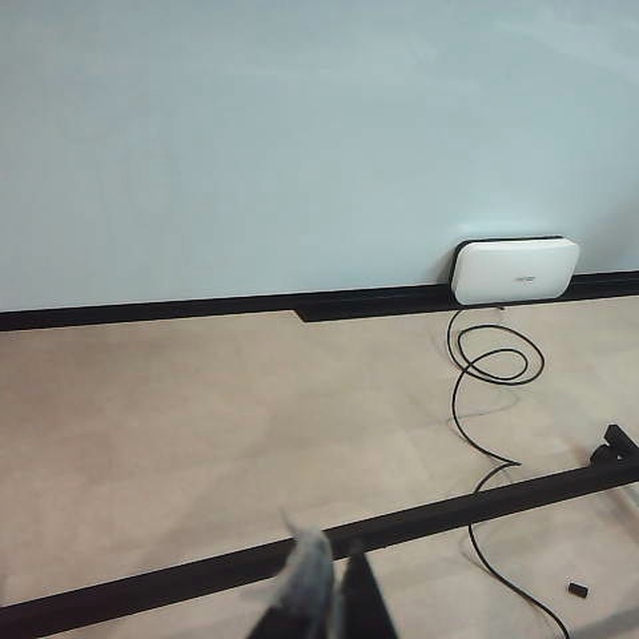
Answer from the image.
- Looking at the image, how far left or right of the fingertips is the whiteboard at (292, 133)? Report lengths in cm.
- From here, 7.2 cm left.
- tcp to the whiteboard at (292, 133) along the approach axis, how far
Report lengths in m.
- It's 0.400 m.
